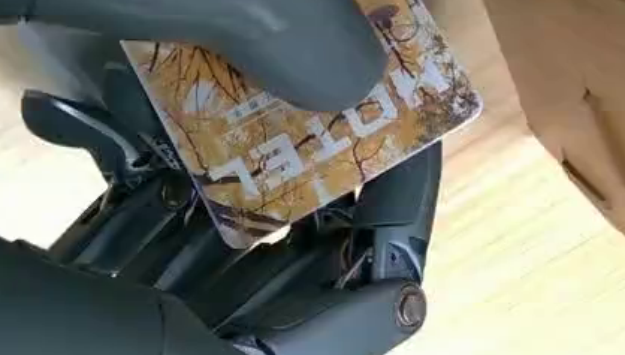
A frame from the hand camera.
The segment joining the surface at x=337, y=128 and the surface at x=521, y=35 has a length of 7 centimetres.
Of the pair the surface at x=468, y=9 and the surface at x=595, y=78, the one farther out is the surface at x=468, y=9.
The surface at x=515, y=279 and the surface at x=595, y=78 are 12 centimetres apart.
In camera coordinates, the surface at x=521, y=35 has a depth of 17 centimetres.
